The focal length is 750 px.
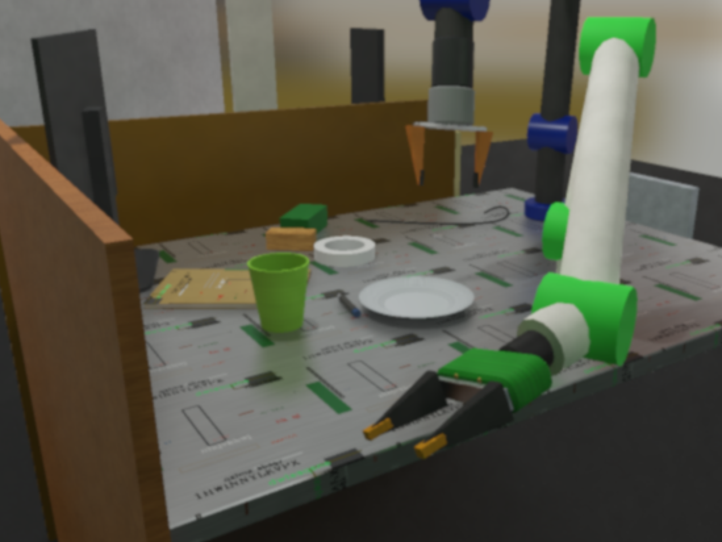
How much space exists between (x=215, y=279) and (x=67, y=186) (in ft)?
1.718

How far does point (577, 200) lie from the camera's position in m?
0.847

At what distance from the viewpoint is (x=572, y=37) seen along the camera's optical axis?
152.3 cm

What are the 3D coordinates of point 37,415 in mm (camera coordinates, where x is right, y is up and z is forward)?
(-590, -264, 1428)

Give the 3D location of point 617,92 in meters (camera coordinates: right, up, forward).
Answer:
(0.330, 0.229, 0.941)

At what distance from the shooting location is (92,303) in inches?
26.28

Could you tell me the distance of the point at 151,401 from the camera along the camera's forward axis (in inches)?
24.59

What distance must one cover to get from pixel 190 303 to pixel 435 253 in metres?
0.478

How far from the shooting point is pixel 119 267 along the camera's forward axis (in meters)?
0.581

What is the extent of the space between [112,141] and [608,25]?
1093mm

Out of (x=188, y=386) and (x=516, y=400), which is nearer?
(x=516, y=400)

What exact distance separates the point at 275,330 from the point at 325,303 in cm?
12.9

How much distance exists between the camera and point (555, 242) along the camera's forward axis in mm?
1033

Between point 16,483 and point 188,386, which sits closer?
point 188,386

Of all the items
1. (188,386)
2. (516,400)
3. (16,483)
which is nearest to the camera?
(516,400)

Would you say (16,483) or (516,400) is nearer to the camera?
(516,400)

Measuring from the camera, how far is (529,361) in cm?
66.4

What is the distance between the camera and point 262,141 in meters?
1.841

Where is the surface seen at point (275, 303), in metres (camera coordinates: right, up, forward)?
(-0.118, -0.045, 1.056)

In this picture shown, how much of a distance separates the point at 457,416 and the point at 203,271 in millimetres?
781

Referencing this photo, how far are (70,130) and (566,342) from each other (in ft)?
2.596

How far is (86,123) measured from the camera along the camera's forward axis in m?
1.223

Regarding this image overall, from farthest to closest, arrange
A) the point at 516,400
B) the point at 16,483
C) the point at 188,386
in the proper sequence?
the point at 16,483
the point at 188,386
the point at 516,400
